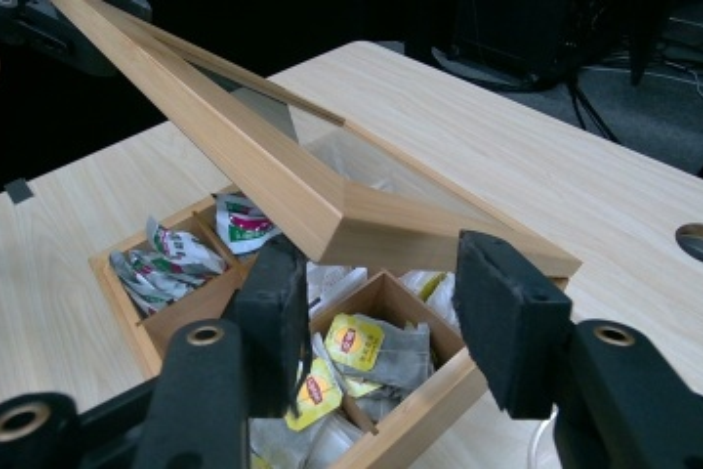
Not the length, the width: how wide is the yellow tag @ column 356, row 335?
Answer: About 30 mm.
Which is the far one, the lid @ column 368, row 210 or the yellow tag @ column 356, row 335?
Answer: The yellow tag.
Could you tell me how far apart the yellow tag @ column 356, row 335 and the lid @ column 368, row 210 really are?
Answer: About 179 mm.
